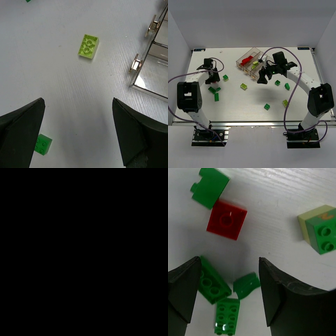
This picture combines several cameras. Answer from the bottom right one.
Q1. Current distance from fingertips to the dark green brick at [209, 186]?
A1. roughly 69 millimeters

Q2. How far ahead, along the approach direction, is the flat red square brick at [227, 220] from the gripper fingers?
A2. roughly 30 millimeters

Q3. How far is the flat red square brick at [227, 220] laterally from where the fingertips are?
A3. left 2 millimeters

